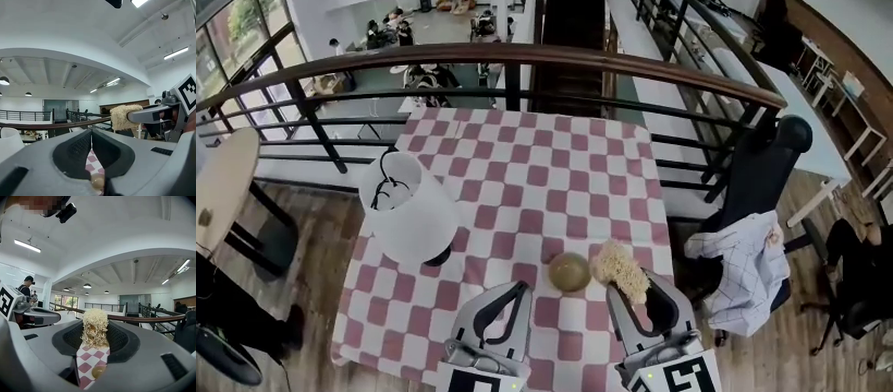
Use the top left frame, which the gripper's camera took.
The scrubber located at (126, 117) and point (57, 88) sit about 6.75 m from each other.
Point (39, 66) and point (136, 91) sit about 6.55 m from each other.
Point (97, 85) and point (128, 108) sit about 6.39 m from each other.
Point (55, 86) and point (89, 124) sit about 6.10 m from each other.
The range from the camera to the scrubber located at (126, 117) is 0.18 m.
